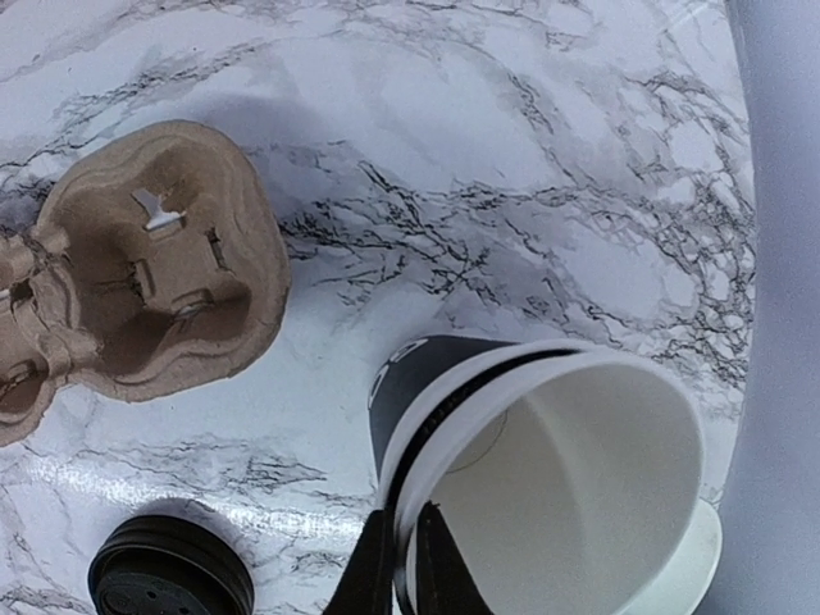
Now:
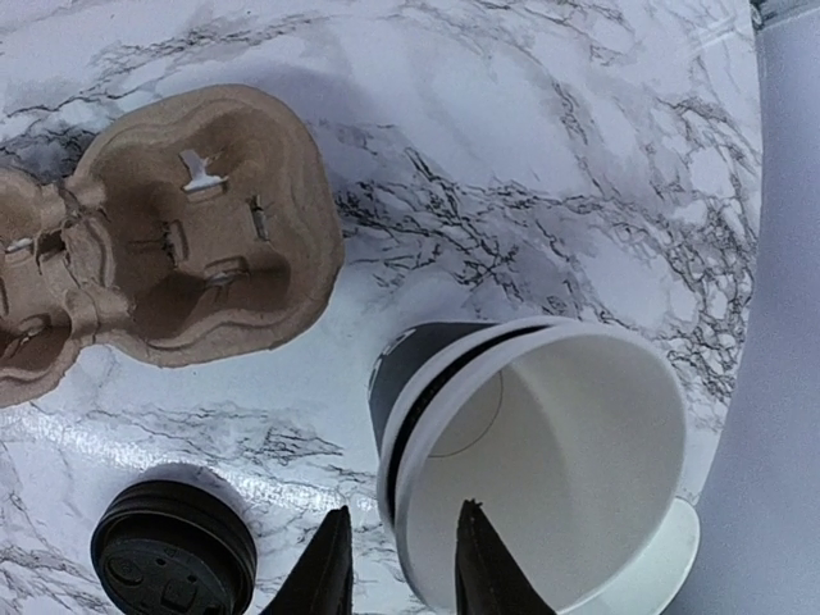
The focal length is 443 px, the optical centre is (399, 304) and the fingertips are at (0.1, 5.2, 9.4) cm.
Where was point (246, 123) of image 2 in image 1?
[189, 157]
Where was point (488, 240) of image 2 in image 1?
[455, 245]
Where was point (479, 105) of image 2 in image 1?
[432, 109]
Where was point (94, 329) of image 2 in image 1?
[66, 370]
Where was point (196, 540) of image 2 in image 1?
[185, 572]
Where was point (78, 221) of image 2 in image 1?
[44, 267]
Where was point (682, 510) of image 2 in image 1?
[702, 513]
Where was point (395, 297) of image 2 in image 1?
[363, 314]
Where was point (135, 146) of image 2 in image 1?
[88, 191]
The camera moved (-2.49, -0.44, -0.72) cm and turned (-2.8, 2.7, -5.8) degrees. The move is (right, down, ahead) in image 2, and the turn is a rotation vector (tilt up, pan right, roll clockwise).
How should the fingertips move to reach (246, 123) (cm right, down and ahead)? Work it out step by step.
Same point in image 1: (189, 157)
Lens distortion: too large to triangulate
Depth by eye ≈ 16.2 cm
Right of the camera ≈ -6.2 cm
Down from the camera ≈ -7.3 cm
From the fingertips = (right, down, depth) - fingertips = (-6.2, -7.3, 16.2) - (0.1, 5.2, 9.4) = (-6.3, -12.5, 6.8) cm
Between the fingers? no
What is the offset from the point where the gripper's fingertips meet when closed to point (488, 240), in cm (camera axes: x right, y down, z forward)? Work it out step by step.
Same point in image 1: (455, 245)
Lens distortion: small
Without the rotation = (455, 245) rotated by (2.8, -2.7, 5.8) degrees = (441, 228)
Parallax in x = 441 - 488 = -47 px
Pixels from centre = 441 - 399 = 42 px
Depth = (focal length · move right - pixels from centre · move ahead) / parallax = (443 · (-2.49) - 42 · (-0.72)) / (-47) = (-1103.07 - (-30.24)) / (-47) = -1072.83 / (-47) = 22.8 cm
Right of the camera = (x - centre x) · depth / focal length = (488 - 399) · 22.8 / 443 = 4.6 cm
Down from the camera = (y - centre y) · depth / focal length = (240 - 304) · 22.8 / 443 = -3.3 cm
From the fingertips = (right, down, depth) - fingertips = (4.6, -3.3, 22.8) - (0.1, 5.2, 9.4) = (4.5, -8.5, 13.4) cm
Between the fingers? no
